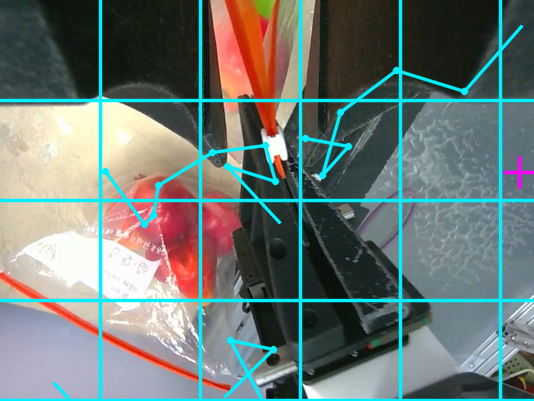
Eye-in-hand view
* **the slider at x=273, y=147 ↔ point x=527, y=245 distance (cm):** 56.8
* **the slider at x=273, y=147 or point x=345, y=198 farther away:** point x=345, y=198
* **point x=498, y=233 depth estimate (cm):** 50.2
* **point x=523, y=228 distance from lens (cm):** 50.0
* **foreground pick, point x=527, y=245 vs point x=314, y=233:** point x=314, y=233
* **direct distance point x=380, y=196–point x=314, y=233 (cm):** 34.3
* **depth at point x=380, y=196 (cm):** 45.9
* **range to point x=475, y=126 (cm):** 42.1
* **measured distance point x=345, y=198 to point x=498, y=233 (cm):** 26.0
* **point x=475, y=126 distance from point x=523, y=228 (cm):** 20.5
